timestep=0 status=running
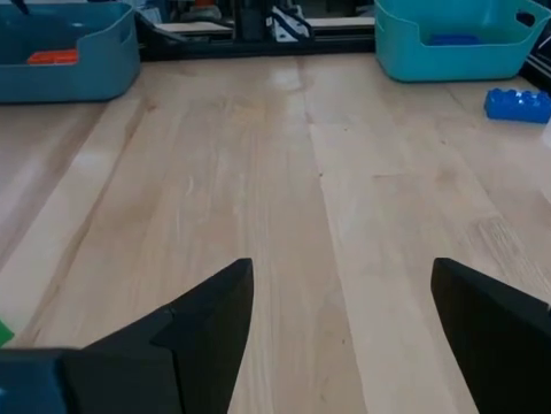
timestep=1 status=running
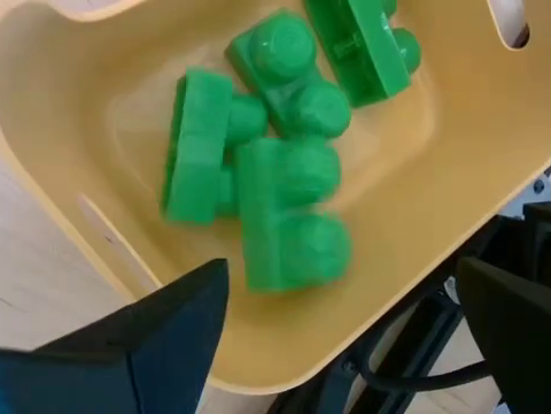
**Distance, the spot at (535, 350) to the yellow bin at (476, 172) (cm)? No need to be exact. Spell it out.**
eleven centimetres

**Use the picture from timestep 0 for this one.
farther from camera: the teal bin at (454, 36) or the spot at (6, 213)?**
the teal bin at (454, 36)

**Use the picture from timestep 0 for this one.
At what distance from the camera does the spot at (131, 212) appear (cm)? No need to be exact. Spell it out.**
thirty centimetres

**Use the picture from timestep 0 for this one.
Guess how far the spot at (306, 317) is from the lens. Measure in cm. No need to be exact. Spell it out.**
twenty-two centimetres

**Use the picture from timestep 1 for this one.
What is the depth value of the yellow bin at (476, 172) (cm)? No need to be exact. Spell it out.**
sixteen centimetres

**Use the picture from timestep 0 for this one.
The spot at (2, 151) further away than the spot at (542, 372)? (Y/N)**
Y

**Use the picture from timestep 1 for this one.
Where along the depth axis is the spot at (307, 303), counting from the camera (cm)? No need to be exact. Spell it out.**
sixteen centimetres

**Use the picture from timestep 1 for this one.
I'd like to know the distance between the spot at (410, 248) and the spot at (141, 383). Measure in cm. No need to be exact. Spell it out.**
twelve centimetres

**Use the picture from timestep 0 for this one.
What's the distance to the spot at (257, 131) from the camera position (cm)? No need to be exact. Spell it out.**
thirty-nine centimetres

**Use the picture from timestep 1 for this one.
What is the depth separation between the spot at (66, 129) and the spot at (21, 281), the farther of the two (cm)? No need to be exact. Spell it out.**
three centimetres

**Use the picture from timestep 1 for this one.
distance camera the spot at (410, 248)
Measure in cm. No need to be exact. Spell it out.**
fifteen centimetres

